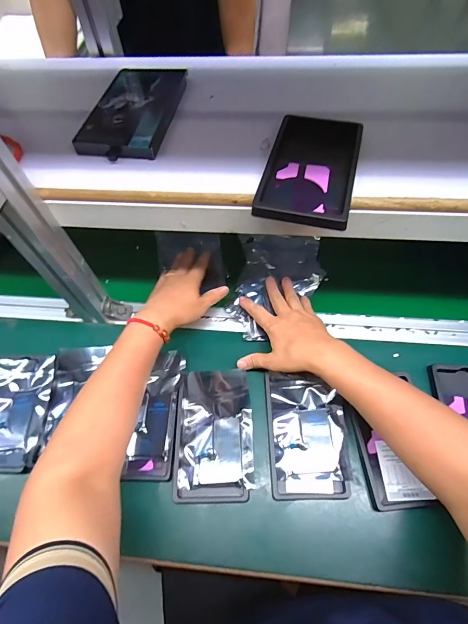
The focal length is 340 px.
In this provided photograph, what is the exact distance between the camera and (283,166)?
375 mm

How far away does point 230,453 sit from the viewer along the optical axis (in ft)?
1.414

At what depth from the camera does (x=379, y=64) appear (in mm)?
457

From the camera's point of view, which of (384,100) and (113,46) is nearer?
(384,100)

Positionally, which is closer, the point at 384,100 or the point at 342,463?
the point at 342,463

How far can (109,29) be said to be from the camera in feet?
1.676

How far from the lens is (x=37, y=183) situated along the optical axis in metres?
0.367

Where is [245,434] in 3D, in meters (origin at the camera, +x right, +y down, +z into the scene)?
(0.015, 0.159, 0.438)

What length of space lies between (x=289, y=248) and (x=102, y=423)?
38.5 centimetres

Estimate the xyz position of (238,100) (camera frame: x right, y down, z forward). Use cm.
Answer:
(0.6, -29.4, 47.0)

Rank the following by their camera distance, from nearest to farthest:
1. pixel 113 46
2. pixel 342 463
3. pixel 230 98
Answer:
pixel 342 463 < pixel 230 98 < pixel 113 46

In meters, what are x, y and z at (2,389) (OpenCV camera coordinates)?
(-0.335, 0.112, 0.492)

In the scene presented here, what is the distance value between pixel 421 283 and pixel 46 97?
26.09 inches

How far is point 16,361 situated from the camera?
0.512 meters

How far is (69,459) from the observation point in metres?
0.317

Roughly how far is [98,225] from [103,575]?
343 mm

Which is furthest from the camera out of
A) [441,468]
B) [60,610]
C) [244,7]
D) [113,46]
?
[244,7]

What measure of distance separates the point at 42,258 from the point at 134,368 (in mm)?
176

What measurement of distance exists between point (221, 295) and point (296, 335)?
0.137 m

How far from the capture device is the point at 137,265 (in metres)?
0.636

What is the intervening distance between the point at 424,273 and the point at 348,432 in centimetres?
32.8

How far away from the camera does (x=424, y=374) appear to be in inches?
18.59

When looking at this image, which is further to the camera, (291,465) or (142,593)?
(142,593)
